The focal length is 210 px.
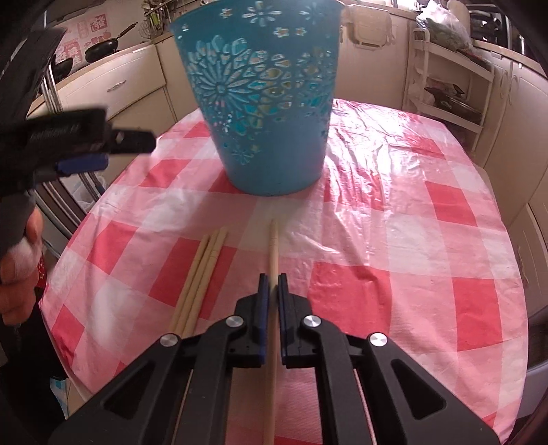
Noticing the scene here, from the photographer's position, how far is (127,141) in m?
0.099

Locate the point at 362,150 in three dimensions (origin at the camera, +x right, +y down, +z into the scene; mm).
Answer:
(103, -92, 217)

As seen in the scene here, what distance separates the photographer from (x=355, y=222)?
15.5cm

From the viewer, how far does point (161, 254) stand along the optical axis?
0.154 metres

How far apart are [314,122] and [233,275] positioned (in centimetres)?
12.1

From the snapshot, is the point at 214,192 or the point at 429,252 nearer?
the point at 429,252

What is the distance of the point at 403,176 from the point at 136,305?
26.9cm

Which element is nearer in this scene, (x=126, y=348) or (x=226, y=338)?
(x=226, y=338)

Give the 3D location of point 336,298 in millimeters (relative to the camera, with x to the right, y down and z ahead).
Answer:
(38, 42, 120)

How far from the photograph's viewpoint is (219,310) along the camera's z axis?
4.80 inches

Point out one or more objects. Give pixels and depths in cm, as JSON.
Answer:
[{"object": "held chopstick", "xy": [273, 246], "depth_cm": 14.8}, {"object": "basket", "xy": [264, 103], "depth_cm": 11.2}, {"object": "checked worktop", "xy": [394, 240], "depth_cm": 14.0}]

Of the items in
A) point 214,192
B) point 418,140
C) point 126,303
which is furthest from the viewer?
point 418,140

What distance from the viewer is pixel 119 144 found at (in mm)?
94

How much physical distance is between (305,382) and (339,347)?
49 millimetres

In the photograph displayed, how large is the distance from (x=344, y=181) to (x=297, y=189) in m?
0.046

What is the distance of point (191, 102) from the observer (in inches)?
45.75

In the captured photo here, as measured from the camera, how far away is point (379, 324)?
0.104 meters

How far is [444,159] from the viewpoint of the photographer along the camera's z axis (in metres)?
0.199
